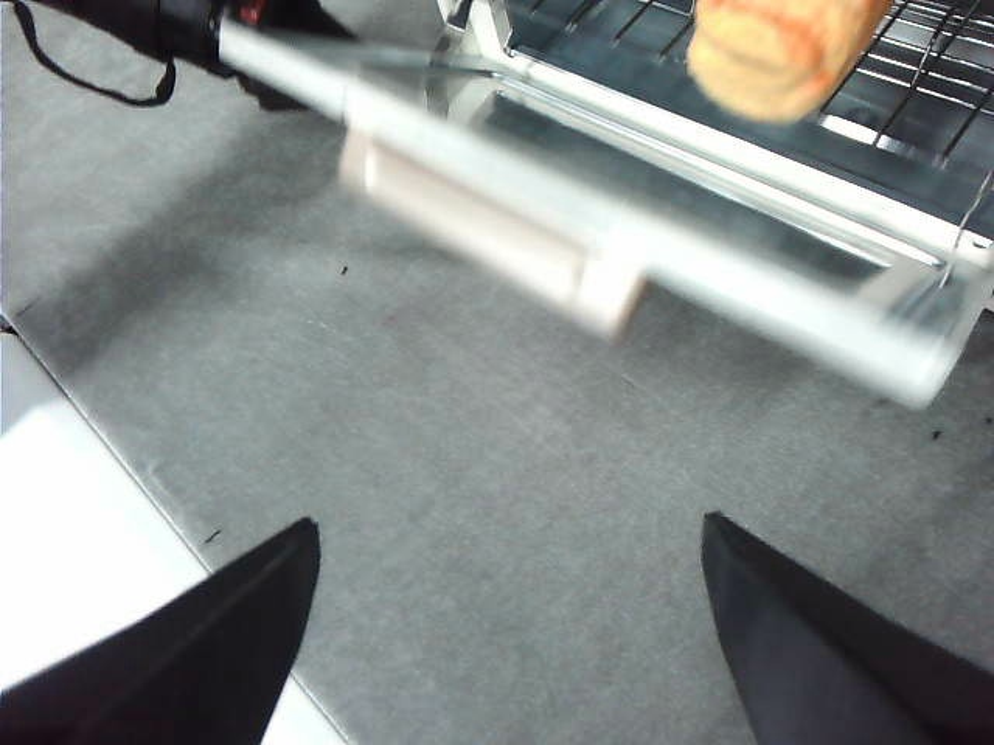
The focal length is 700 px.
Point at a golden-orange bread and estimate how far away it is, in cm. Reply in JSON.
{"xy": [768, 58], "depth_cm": 25.2}
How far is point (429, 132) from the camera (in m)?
0.26
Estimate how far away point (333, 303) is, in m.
0.39
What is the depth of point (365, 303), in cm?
38.5
